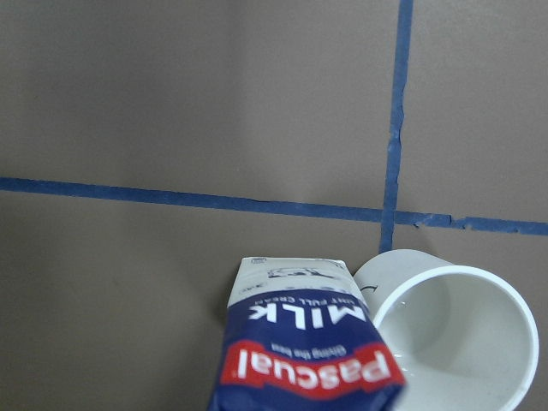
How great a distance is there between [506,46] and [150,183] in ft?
0.92

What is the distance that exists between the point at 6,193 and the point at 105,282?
96 mm

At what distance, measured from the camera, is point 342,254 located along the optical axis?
29.8 centimetres

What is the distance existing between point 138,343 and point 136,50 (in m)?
0.21

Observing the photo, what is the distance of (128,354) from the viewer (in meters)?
0.30

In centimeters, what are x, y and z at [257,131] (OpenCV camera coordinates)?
(-1.3, -5.6, 29.1)

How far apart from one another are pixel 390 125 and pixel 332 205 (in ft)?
0.24

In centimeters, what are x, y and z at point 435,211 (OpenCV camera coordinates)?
(12.0, 0.2, 29.8)

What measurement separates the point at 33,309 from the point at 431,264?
27.9 cm

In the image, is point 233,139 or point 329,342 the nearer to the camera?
point 329,342

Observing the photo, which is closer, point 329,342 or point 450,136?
point 329,342

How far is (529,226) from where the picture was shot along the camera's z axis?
11.81 inches

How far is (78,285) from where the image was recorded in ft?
0.96

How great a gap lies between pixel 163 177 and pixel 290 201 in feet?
0.31

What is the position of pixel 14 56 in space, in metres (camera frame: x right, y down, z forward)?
(-0.187, -0.108, 0.284)

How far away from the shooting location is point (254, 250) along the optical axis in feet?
0.97

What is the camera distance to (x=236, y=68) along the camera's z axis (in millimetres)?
289

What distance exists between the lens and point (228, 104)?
290mm

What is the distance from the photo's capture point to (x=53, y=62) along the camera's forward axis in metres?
0.28

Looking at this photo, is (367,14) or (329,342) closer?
(329,342)

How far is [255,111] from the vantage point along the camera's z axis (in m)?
0.29
